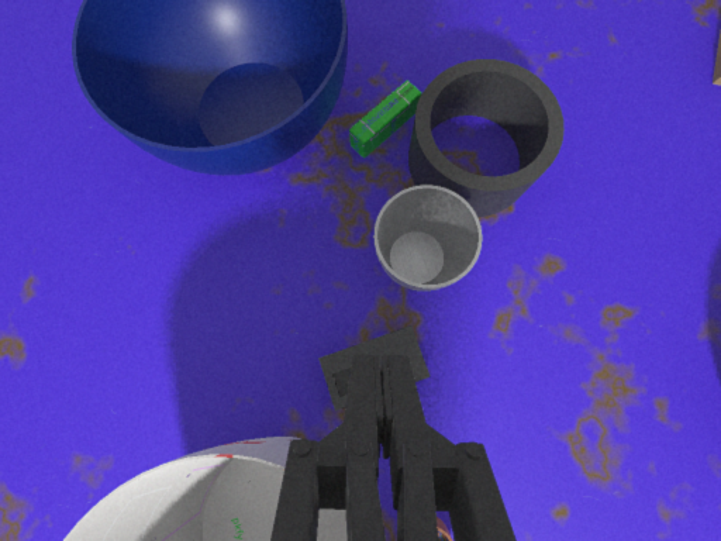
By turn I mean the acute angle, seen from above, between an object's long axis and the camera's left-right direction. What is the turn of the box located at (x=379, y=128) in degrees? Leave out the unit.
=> 43
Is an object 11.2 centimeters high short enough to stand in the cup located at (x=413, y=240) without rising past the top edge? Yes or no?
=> no
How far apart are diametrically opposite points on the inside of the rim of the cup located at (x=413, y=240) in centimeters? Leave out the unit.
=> 5.8
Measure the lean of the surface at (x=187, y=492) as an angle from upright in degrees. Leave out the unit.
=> 11
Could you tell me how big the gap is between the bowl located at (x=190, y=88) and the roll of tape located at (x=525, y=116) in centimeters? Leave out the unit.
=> 5.1
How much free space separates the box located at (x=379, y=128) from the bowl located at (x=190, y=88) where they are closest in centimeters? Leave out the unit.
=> 1.8
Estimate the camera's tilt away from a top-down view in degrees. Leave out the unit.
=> 12
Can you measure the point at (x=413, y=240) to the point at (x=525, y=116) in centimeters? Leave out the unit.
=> 11.8
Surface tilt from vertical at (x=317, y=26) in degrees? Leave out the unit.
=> 27
